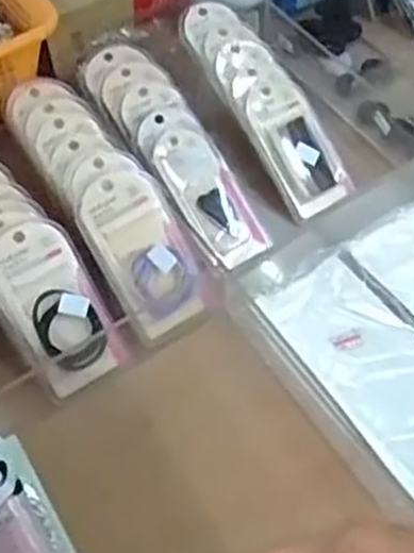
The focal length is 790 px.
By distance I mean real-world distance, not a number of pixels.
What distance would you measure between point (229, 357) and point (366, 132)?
11.96 inches

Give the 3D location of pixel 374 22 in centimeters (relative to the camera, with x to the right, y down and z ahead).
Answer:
(19.4, -29.4, 89.2)

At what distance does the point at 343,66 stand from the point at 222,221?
257 mm

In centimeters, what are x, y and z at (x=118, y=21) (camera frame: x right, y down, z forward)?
(-9.4, -27.0, 82.6)

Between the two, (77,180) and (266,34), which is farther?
(266,34)

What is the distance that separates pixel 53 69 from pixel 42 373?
33.0cm

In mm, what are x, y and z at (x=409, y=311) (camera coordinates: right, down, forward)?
(175, 30, 685)

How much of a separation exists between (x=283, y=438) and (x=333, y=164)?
272 mm

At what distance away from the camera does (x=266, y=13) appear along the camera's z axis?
2.794ft

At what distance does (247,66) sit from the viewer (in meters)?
0.785

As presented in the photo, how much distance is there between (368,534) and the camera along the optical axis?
11.77 inches

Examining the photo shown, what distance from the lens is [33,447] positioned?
632 millimetres

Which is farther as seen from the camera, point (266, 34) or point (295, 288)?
point (266, 34)

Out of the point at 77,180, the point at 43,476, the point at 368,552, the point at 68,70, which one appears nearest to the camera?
the point at 368,552

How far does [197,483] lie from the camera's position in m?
0.630

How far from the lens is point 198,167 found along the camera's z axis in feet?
2.408

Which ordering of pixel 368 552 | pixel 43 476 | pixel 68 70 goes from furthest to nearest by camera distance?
pixel 68 70, pixel 43 476, pixel 368 552

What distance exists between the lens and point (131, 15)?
2.701ft

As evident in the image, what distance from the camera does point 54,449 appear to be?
63.1cm

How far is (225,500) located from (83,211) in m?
0.253

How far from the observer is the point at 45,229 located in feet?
2.145

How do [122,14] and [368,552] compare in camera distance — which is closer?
[368,552]

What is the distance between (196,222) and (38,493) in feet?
0.842
